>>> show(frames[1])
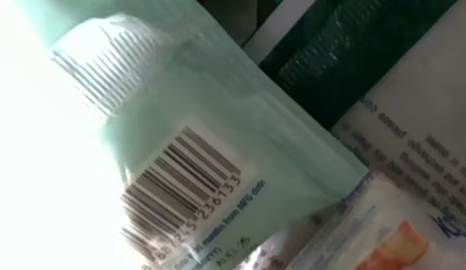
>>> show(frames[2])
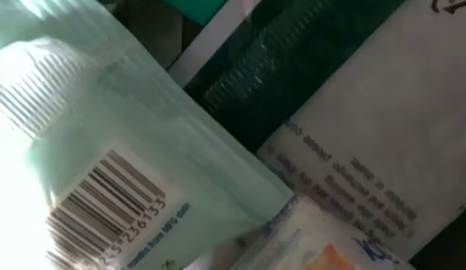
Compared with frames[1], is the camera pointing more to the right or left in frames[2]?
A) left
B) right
B
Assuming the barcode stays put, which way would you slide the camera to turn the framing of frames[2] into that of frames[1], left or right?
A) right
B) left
B
